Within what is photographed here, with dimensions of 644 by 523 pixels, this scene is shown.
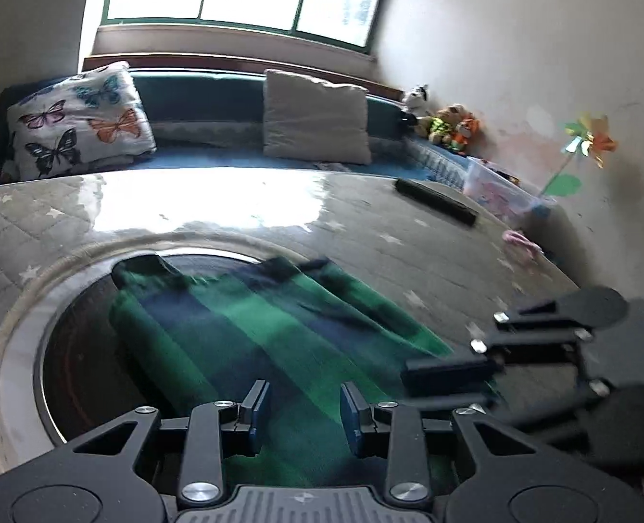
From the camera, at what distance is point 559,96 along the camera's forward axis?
1.327 m

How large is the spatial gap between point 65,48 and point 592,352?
2.087m

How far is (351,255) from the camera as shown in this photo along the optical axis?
0.390 m

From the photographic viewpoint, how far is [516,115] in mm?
1590

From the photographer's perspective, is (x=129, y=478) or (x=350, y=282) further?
(x=350, y=282)

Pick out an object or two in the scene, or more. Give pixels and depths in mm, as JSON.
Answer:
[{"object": "black remote", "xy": [436, 201], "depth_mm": 611}, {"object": "butterfly pillow", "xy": [79, 118], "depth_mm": 1125}, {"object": "grey pillow", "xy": [315, 116], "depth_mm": 1760}, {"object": "table", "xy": [63, 234], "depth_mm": 302}]

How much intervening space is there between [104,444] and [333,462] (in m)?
0.103

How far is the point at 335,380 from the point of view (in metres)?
0.195

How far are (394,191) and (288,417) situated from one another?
518 mm

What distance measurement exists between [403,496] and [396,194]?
58.8 cm

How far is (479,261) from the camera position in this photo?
472 millimetres

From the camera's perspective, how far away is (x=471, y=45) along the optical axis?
1.753 meters

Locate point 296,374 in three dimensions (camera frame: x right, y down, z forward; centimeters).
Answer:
(-1.4, 6.3, 19.4)

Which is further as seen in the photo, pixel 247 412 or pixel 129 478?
pixel 247 412

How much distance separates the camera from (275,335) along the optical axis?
21.6cm

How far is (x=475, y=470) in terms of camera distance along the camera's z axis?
63mm

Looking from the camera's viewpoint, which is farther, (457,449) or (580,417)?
(580,417)

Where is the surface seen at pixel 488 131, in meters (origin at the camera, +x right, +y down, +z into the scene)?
(0.934, -0.751, 1.779)
